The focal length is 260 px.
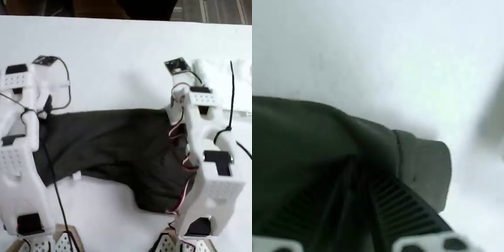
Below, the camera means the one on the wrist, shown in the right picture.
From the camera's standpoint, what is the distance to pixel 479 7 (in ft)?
0.355

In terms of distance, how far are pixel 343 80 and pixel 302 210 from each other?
54mm

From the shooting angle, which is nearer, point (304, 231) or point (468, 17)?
point (304, 231)

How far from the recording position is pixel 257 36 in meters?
0.106

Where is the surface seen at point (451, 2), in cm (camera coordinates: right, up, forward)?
(3.0, 5.0, 10.7)

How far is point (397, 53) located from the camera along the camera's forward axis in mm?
110

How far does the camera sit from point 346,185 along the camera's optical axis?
0.382 ft

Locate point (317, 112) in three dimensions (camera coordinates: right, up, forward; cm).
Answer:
(-2.6, 0.6, 11.2)

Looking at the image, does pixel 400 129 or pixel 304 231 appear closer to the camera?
pixel 304 231

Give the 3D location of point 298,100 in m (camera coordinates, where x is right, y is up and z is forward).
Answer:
(-0.034, 0.011, 0.110)

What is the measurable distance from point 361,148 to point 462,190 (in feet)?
0.174

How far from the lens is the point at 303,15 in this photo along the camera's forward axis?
105 mm

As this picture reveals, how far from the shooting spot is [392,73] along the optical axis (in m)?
0.112

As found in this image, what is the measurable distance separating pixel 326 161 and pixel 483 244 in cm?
9.0

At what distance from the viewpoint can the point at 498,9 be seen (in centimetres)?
10.9

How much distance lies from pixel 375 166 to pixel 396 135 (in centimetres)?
1.7

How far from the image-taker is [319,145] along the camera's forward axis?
0.379 feet

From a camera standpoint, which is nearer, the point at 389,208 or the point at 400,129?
the point at 389,208

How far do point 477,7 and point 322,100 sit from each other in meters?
0.074

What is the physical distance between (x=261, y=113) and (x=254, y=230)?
0.154 ft

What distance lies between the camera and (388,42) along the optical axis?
109 mm
